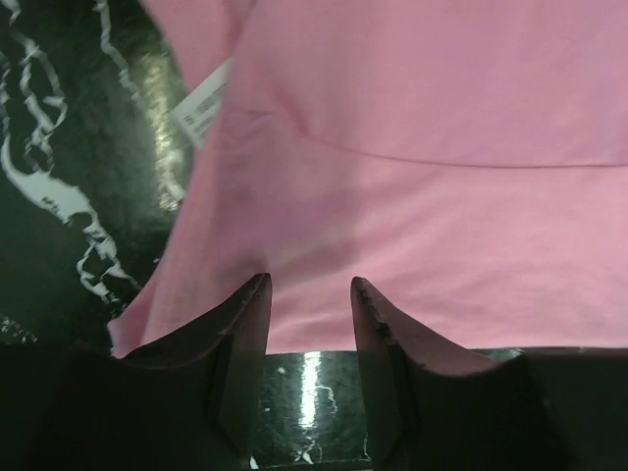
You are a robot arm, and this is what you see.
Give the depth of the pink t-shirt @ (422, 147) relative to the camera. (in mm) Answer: Roughly 144 millimeters.
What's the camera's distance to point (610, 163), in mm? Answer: 157 millimeters, roughly.
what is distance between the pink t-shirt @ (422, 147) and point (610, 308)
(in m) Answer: They're about 0.144 meters apart.
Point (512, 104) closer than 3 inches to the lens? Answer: Nope.
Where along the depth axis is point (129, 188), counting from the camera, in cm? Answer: It's roughly 14.5 centimeters from the lens.
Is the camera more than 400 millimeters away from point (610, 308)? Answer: Nope.
